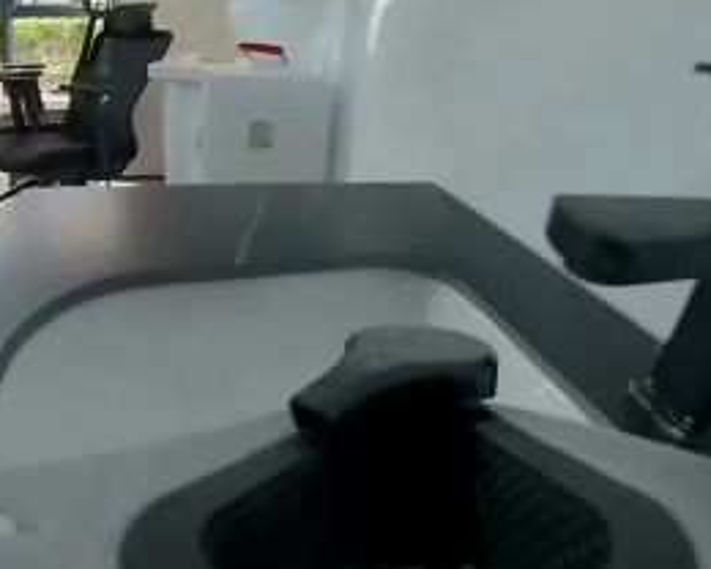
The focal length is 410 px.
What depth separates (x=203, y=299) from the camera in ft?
0.987

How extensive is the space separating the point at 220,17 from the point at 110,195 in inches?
106.62

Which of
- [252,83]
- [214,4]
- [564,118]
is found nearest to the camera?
[564,118]

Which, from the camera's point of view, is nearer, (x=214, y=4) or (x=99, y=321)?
(x=99, y=321)

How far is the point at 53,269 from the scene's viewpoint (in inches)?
10.79

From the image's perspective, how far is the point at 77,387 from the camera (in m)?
0.250

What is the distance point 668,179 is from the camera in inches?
9.22

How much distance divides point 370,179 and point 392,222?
14.28 inches

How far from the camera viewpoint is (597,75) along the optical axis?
0.885 ft

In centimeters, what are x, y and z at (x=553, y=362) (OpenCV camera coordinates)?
(12.2, 5.3, 24.3)

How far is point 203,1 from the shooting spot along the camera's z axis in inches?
90.93

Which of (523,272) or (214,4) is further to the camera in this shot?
(214,4)

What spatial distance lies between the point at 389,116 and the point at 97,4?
2.200 metres

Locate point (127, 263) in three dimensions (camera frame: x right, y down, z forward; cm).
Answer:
(-16.9, -1.0, 29.3)

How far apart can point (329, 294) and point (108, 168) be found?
1.700 meters

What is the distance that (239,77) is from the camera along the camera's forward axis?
0.772 m

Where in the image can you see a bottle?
[406, 488]

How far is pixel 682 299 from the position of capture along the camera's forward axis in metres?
0.241
